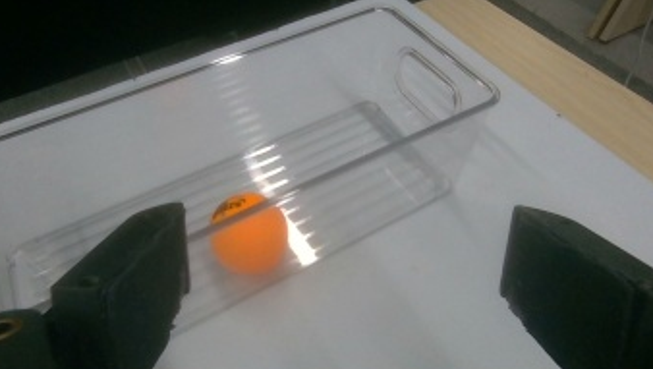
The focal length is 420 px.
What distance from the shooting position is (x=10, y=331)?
5.7cm

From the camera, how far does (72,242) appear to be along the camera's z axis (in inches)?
9.12

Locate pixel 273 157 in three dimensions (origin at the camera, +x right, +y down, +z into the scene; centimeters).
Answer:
(-3.5, -1.7, 27.2)

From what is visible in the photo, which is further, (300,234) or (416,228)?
(416,228)

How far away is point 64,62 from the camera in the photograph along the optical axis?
1164 mm

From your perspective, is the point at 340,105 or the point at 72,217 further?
the point at 340,105

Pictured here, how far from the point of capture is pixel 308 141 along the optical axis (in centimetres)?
28.1

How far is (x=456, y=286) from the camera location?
22.2 centimetres

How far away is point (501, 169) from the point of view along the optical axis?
0.27 metres

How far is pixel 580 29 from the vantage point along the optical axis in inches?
60.91

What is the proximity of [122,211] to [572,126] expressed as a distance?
0.30 metres

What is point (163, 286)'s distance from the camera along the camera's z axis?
0.250 ft

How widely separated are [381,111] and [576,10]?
1.70m

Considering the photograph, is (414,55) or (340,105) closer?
(414,55)

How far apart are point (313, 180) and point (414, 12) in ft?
0.89

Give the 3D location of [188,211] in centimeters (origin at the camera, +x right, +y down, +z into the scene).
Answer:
(-8.2, 1.6, 24.5)

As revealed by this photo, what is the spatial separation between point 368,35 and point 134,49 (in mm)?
1200
